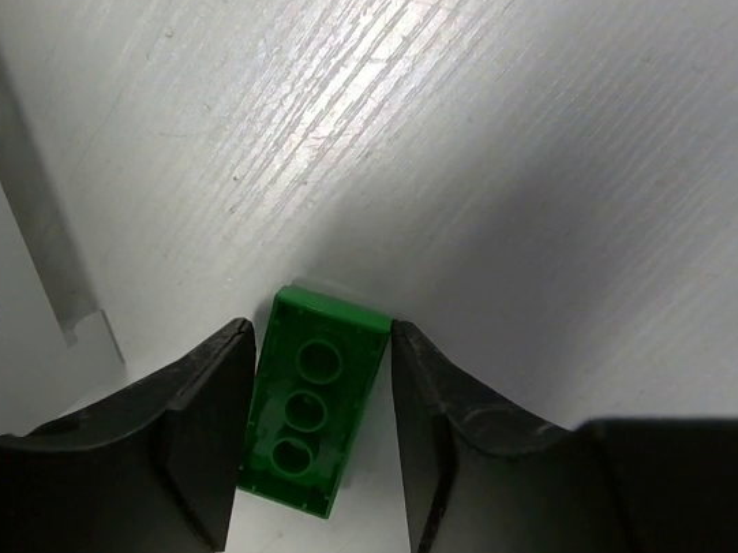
Q1. Which has the lower depth value, the spot at <124, 327> or the spot at <182, 377>?
A1. spot at <182, 377>

Q2. The spot at <629, 378> — depth? Give it in inches.
A2. 5.9

Q3. Please tell me the depth of the spot at <63, 281> as seen from the camera. Give it in inches.
A3. 6.3

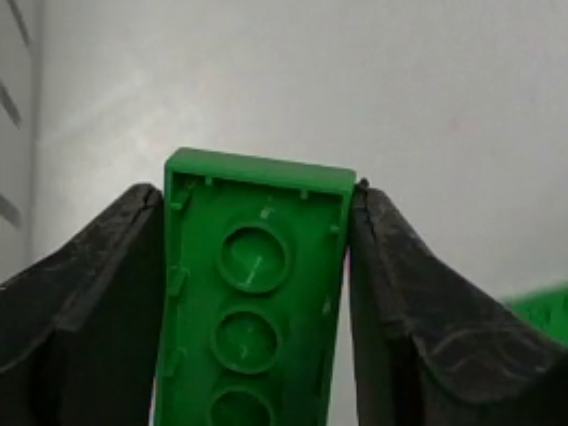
Q4. Which has the lower depth value, the spot at <63, 381> or the spot at <98, 236>?
A4. spot at <63, 381>

Q5. The spot at <132, 130> — depth? Give it in inches.
A5. 13.3

Q6. Please tell me the depth of the spot at <57, 390> as seen from the camera. Give it in inches.
A6. 3.2

